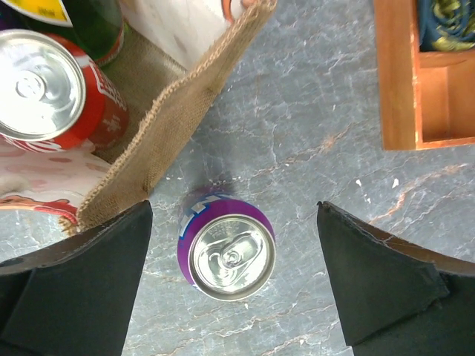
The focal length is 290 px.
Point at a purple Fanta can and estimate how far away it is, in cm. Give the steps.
Pixel: (226, 244)
Opposite edges: (177, 246), (274, 246)
Size in pixels = 274 − 177 = 97 px
Physical size ≈ 6.0 cm
Distance from the camera = focal length × physical size / size in pixels = 290 × 6.0 / 97 = 17.9 cm
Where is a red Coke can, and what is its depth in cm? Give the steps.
Pixel: (60, 103)
Opposite edges: (64, 38), (64, 150)
Size in pixels = 150 − 38 = 112 px
Physical size ≈ 5.9 cm
Distance from the camera = focal length × physical size / size in pixels = 290 × 5.9 / 112 = 15.3 cm
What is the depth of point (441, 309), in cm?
6.0
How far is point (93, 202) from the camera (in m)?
0.12
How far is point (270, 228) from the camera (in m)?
0.18
